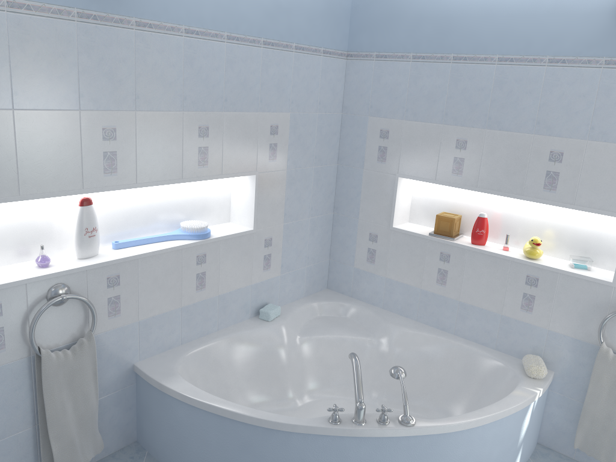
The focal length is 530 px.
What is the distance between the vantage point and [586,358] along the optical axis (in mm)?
2734

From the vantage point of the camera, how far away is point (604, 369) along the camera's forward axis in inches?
103

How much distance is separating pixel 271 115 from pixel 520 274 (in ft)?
5.30

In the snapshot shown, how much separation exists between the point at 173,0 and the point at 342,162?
60.5 inches

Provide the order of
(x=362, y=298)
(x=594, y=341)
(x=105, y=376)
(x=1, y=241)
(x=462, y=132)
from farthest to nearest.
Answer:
(x=362, y=298) → (x=462, y=132) → (x=594, y=341) → (x=105, y=376) → (x=1, y=241)

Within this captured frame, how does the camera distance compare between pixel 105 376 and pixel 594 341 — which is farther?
pixel 594 341

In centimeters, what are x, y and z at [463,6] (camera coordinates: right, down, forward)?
(83, -120, 285)

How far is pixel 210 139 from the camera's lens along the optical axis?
8.80 ft

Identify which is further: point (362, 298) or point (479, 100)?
point (362, 298)

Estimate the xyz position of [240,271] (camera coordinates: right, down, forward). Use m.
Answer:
(-0.39, 0.23, 3.07)

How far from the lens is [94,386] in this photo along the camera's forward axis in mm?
2410

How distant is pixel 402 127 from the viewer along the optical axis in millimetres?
3201

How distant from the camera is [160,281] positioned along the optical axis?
2.64 metres

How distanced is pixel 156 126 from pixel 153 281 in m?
0.75

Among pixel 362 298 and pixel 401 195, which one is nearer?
pixel 401 195

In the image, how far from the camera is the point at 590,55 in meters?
2.51

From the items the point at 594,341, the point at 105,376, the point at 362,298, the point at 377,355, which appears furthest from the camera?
the point at 362,298

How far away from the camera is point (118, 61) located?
2218mm

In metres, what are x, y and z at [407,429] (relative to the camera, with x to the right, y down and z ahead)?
(0.43, 0.85, 2.28)

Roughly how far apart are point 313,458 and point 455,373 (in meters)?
1.15

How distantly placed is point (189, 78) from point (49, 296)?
3.79 feet

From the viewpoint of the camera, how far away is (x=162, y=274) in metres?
2.64

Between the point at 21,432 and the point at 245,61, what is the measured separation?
6.55 ft
